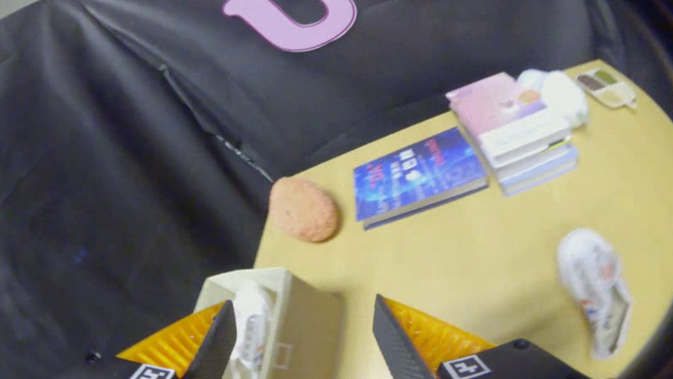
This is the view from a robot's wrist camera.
the spot at column 124, row 162 distance from lens (mm) ... 556
the spot at column 498, row 170 observed depth (mm) ... 397
the spot at column 105, row 275 → the spot at column 149, row 234 length (mm) ... 177
